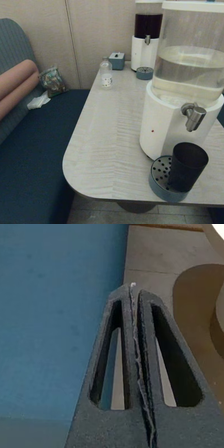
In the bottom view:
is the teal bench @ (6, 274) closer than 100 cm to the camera yes
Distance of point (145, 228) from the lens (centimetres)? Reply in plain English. I'd say 183.4 cm.
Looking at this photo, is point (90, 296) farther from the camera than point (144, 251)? no
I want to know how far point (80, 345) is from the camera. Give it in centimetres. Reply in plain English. I'd say 67.8 cm.
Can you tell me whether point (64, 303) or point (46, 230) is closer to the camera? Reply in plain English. Point (64, 303), by the look of it.
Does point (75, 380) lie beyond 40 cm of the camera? yes
